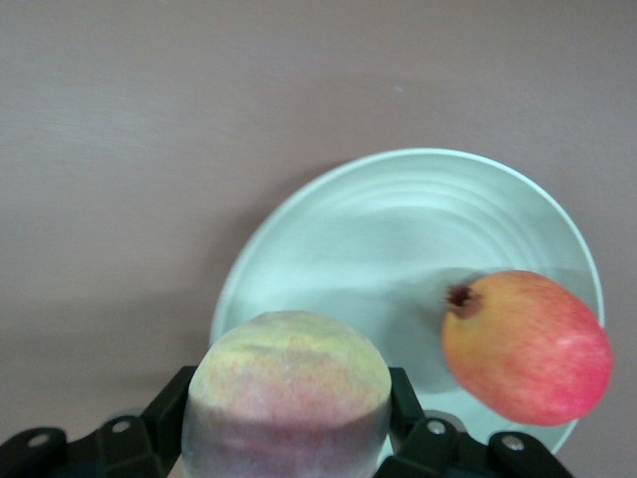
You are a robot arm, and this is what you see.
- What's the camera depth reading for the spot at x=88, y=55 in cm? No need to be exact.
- around 20 cm
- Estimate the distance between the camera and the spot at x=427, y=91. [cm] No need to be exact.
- around 22 cm
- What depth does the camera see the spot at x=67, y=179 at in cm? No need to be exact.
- around 21 cm
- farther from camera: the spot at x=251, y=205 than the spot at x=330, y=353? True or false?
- true
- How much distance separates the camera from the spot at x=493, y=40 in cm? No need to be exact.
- around 23 cm
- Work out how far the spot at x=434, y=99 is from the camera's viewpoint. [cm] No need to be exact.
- around 23 cm
